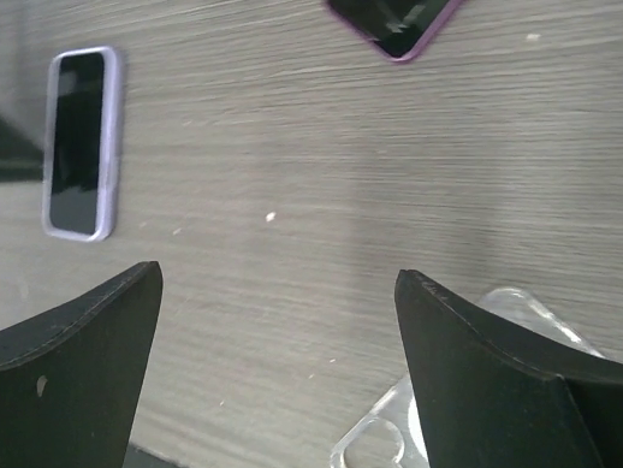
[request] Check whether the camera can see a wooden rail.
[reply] no
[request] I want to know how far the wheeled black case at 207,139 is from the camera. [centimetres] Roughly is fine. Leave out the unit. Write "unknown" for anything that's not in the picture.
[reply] unknown
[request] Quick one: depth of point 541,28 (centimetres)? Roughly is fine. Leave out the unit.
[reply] 23
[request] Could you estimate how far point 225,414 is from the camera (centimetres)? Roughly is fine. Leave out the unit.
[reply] 32
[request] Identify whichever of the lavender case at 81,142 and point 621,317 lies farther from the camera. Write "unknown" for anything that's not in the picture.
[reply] lavender case at 81,142
